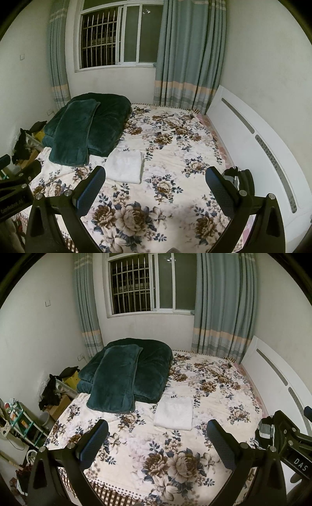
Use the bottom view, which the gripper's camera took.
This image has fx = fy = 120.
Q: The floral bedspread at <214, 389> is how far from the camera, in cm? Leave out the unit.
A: 93.7
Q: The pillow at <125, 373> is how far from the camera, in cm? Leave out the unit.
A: 88.6
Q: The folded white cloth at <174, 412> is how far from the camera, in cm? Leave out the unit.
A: 73.9
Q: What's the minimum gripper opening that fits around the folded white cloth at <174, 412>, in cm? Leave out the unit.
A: 24.0
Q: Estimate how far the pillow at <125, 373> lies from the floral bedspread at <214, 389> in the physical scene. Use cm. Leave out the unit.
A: 74.2
